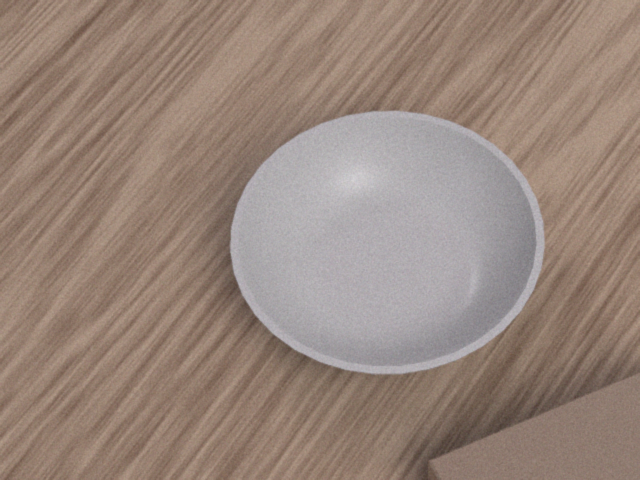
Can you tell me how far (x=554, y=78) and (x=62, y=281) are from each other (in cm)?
21.7

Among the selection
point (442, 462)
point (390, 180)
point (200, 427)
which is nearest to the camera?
point (442, 462)

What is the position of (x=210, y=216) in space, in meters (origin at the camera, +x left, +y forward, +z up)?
(0.043, 0.692, 0.009)

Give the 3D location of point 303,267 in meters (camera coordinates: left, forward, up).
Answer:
(0.006, 0.671, -0.011)

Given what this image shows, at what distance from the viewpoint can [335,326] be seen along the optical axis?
0.657 metres

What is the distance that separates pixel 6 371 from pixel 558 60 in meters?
0.258

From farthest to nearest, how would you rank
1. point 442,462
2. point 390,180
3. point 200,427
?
point 390,180 > point 200,427 > point 442,462

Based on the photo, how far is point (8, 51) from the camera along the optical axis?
2.440 feet

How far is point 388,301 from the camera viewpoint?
0.662m

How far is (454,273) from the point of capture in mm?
668

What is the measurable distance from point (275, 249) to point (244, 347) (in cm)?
4.0

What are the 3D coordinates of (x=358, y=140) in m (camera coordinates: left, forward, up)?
(-0.015, 0.683, 0.039)

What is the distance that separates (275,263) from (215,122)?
8.1cm

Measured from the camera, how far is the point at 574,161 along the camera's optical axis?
27.49 inches

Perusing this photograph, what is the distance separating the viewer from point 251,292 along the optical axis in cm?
64.0

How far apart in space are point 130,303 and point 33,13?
0.510 ft

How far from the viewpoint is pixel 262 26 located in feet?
2.442

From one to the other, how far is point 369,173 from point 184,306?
3.51 inches

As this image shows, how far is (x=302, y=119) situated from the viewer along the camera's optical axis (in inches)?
28.20

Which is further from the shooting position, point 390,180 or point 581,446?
point 390,180

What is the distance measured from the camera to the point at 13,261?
2.248ft

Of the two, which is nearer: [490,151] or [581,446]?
[581,446]
